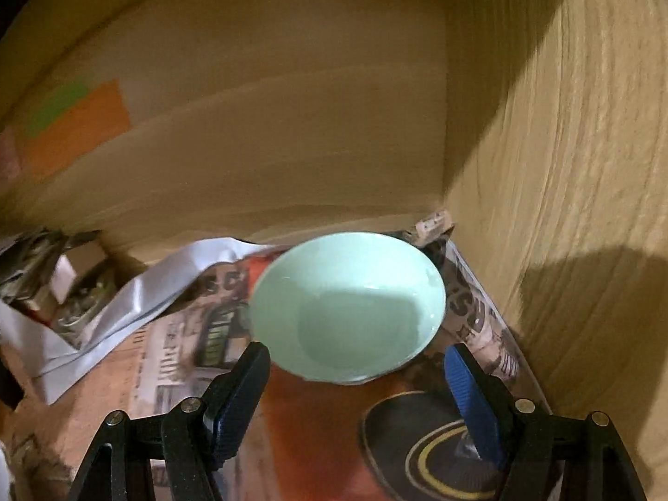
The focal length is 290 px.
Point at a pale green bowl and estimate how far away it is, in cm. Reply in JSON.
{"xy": [350, 307], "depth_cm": 25.8}
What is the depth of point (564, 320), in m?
0.129
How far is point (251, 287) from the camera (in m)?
0.300
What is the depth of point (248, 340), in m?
0.243
